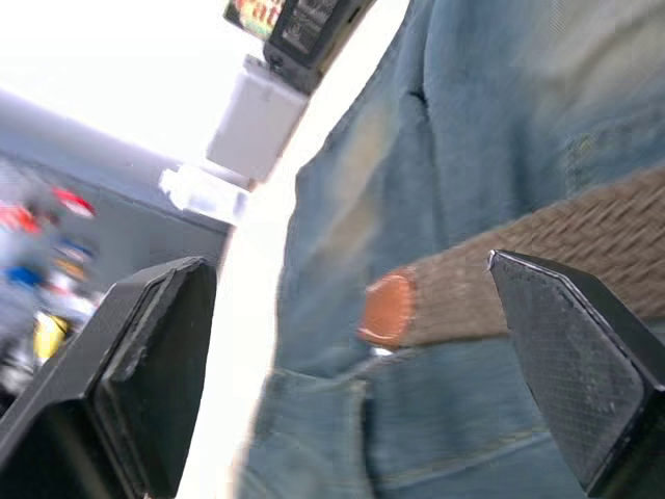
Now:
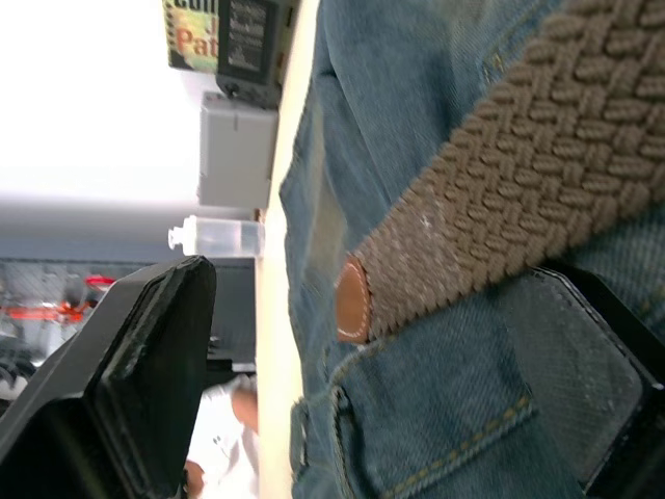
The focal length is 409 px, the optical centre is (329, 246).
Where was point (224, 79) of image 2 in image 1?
[272, 50]
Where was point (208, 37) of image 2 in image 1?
[270, 5]
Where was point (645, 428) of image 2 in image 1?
on the gripper
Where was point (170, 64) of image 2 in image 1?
[224, 16]
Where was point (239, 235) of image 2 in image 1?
[228, 199]
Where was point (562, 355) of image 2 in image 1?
on the gripper
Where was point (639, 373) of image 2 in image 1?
on the gripper
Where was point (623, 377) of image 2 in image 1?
on the gripper
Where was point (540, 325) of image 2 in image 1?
on the gripper
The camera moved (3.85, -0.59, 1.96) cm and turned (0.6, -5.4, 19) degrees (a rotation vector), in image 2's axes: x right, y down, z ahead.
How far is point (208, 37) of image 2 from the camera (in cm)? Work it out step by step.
Same point in image 1: (270, 5)
Lens distortion: small
With the camera's turn undone = (270, 5) rotated by (-0.6, 5.4, -19) degrees = (236, 40)
Disparity in x = 236 - 208 = 28 px
Pixels from centre = 236 - 329 = -93 px
Depth = (focal length * move right - pixels from centre * move ahead) / disparity = (409 * 3.85 - (-93) * 1.96) / 28 = (1574.65 - (-182.28)) / 28 = 1756.93 / 28 = 62.7 cm
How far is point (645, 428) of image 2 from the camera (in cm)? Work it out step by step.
Same point in image 1: it moves with the camera, so can't triangulate
Depth by eye: about 5.4 cm
